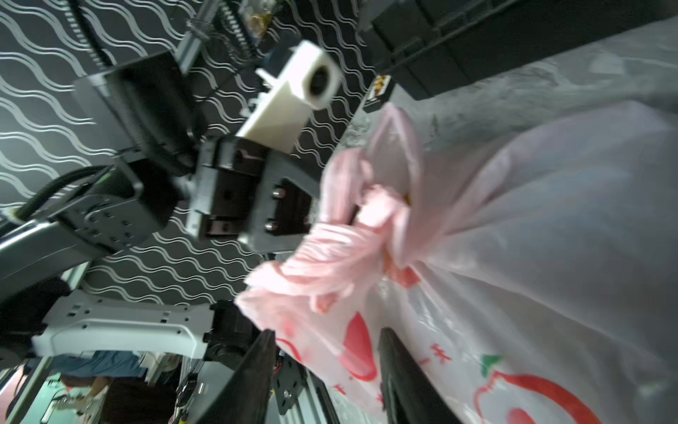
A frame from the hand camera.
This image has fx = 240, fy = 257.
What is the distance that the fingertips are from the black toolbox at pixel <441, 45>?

approximately 367 millimeters

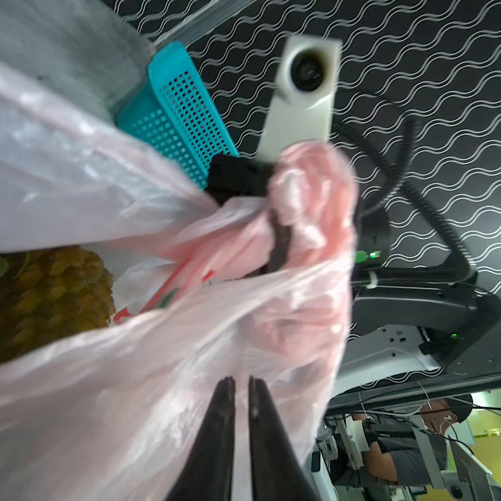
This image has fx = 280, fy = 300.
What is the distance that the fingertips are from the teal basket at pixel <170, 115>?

approximately 399 millimeters

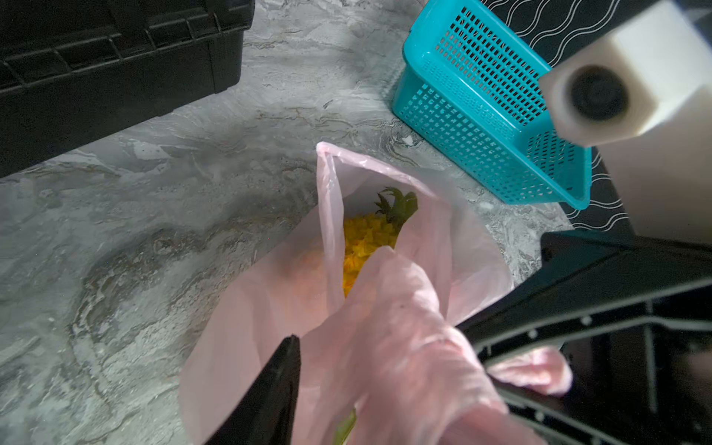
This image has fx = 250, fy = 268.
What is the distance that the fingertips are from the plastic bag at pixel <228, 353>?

approximately 208 millimeters

